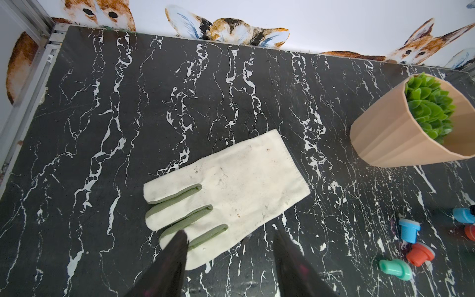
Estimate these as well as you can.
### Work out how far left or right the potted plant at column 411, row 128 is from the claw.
Approximately 25.8 centimeters right.

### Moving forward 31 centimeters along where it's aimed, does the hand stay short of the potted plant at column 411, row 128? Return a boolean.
false

